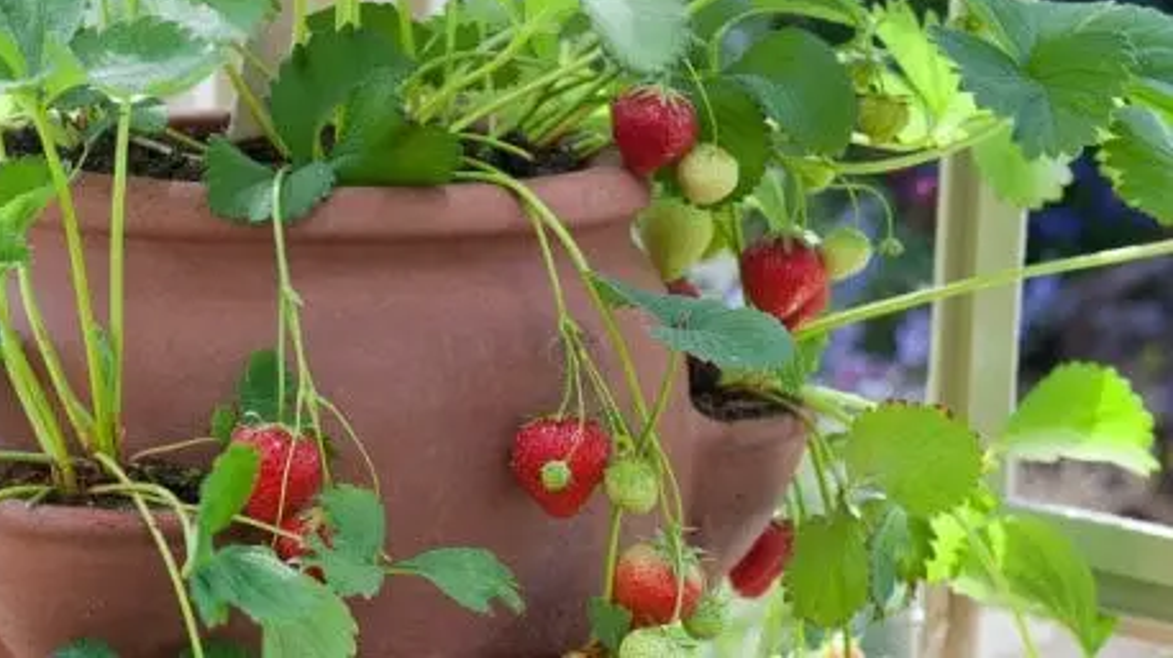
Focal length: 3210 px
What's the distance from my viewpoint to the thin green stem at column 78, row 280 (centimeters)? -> The depth is 107.7 centimeters.
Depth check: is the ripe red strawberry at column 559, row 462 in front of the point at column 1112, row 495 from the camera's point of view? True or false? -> True
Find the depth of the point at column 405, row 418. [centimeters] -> Somewhere near 108.4 centimeters.
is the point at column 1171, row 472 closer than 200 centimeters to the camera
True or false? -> True
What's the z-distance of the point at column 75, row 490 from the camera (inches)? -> It's roughly 42.2 inches from the lens.
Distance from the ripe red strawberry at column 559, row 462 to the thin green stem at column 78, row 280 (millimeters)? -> About 172 millimeters.
